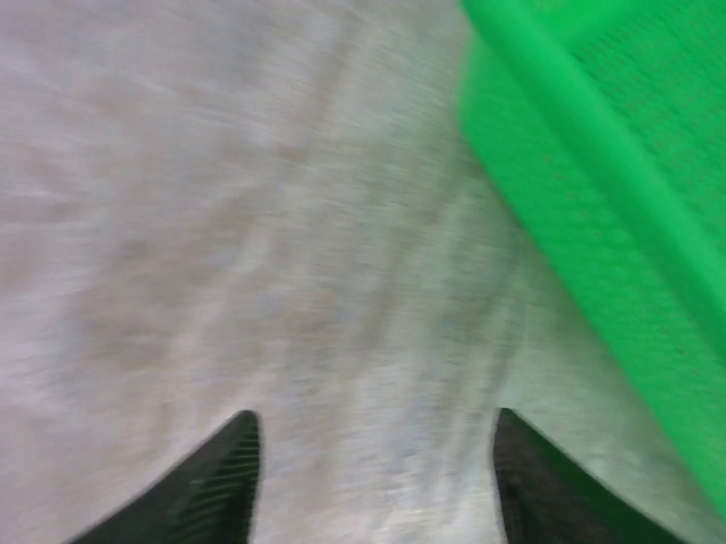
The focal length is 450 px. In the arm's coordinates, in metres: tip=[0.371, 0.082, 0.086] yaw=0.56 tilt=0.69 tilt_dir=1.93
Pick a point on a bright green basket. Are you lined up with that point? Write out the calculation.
Bright green basket: pixel (614, 171)
Going straight down, the gripper lands at: (341, 406)
Error right in the image ≈ 0.053 m
Error up in the image ≈ 0.059 m
Image right, in the arm's axes = (cos(yaw), sin(yaw)) = (cos(0.56), sin(0.56)) = (0.847, 0.531)
Image up, in the arm's axes = (-sin(yaw), cos(yaw)) = (-0.531, 0.847)
Move = error right × image right + error up × image up = 0.053 × (0.847, 0.531) + 0.059 × (-0.531, 0.847) = (0.014, 0.078) m
Goal = tip + move = (0.371, 0.082) + (0.014, 0.078) = (0.385, 0.160) m
Length of the move = √(0.014² + 0.078²) = 0.079 m
Lined up (within 0.02 m)? 0.079 ≥ 0.02, so no
